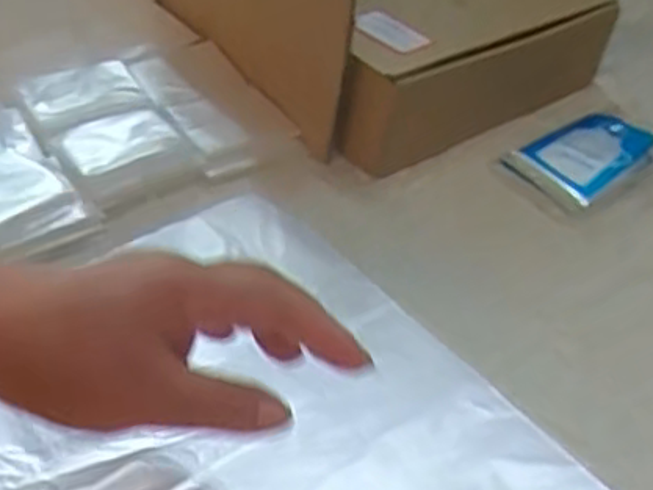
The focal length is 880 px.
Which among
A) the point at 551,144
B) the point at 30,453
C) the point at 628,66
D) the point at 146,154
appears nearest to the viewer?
the point at 30,453

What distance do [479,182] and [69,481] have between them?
352mm

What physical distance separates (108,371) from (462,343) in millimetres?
278

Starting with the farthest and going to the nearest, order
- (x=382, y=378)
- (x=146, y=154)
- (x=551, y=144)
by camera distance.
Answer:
(x=551, y=144) → (x=146, y=154) → (x=382, y=378)

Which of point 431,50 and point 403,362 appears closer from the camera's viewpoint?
point 403,362

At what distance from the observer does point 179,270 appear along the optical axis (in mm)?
332

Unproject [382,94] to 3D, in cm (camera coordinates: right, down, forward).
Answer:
(3.7, -9.9, 58.9)

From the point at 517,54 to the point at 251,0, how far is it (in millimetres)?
197

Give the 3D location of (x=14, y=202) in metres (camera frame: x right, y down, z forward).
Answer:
(-0.190, -0.026, 0.529)

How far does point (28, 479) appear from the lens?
0.425 metres

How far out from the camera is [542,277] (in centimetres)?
57.0

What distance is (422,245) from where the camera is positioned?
23.18 inches

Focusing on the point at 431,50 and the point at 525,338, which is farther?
the point at 431,50

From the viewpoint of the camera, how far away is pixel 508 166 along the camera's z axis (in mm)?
638

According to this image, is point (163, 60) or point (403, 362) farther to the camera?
point (163, 60)

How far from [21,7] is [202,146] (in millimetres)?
189

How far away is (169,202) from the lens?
1.944ft

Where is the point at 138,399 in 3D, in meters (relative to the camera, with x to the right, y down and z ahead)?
(-0.069, 0.057, 0.317)

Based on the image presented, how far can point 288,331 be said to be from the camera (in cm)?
35.6

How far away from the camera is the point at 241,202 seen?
59.3cm

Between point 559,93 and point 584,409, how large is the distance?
1.006 feet

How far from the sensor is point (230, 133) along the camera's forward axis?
0.625m

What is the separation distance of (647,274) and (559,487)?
189mm
